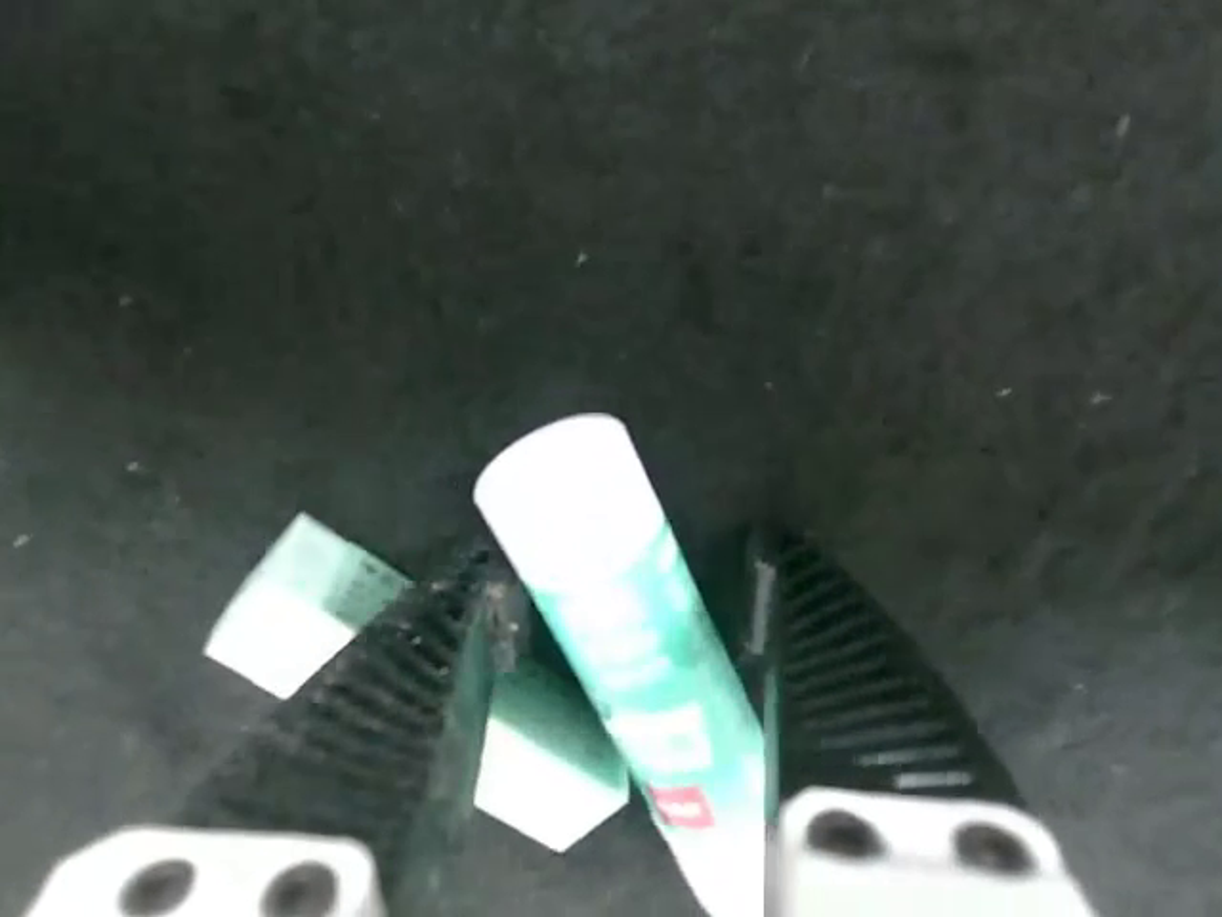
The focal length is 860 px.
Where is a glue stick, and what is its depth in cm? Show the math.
Position in the image: (566, 497)
Edges: (593, 702), (715, 634)
Size in pixels = sqrt((715 - 593)**2 + (702 - 634)**2) = 140 px
Physical size ~ 1.9 cm
Depth = focal length * physical size / size in pixels = 860 * 1.9 / 140 = 11.7 cm
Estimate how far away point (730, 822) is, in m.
0.122
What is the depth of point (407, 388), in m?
0.113
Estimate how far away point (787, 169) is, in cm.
10.0
